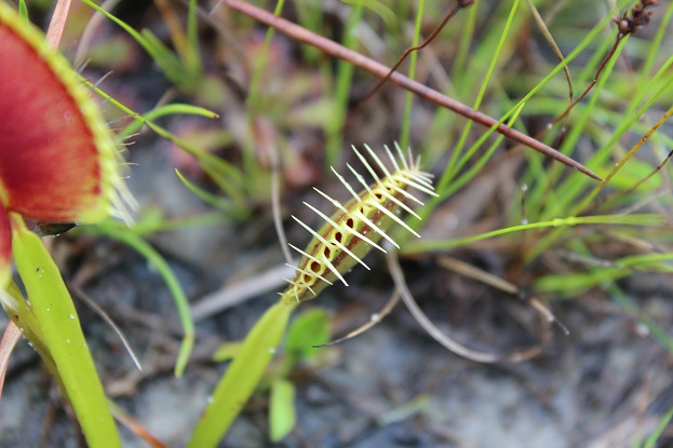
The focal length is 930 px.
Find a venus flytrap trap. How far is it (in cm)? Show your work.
Pixel: (357, 224)
Edges: (285, 302), (413, 160)
Size in pixels = sqrt((413 - 285)^2 + (302 - 160)^2) = 191 px
True size: about 2.2 cm
Depth = focal length * true size / size in pixels = 930 * 2.2 / 191 = 10.7 cm
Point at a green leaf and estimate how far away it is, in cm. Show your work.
Pixel: (166, 277)
Edges: (115, 222), (193, 345)
Size in pixels = sqrt((193 - 115)^2 + (345 - 222)^2) = 146 px
True size: about 2.0 cm
Depth = focal length * true size / size in pixels = 930 * 2.0 / 146 = 12.7 cm
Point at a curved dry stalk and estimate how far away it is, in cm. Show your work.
Pixel: (441, 335)
Edges: (386, 257), (516, 362)
Size in pixels = sqrt((516 - 386)^2 + (362 - 257)^2) = 167 px
True size: about 2.4 cm
Depth = focal length * true size / size in pixels = 930 * 2.4 / 167 = 13.4 cm
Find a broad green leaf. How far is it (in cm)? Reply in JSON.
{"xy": [307, 334], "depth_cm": 13.1}
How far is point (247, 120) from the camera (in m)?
0.149
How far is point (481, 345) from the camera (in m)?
0.148
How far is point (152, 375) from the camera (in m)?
0.136
